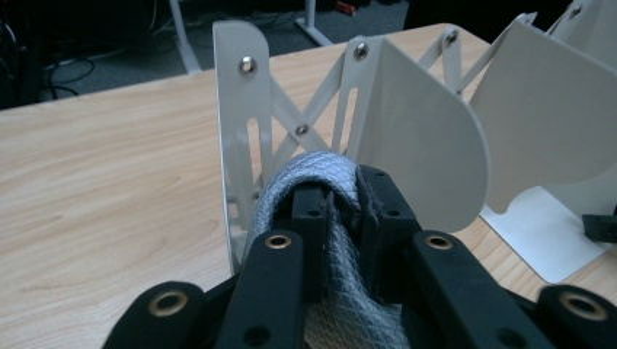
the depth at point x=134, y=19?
The camera is 134.6 centimeters from point x=134, y=19.

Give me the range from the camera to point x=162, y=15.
Maybe 167.7 centimeters.

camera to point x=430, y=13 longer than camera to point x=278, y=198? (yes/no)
Yes

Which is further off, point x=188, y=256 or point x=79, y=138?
Point x=79, y=138 is farther.

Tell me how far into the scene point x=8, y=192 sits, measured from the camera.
I'd say 27.4 centimeters.

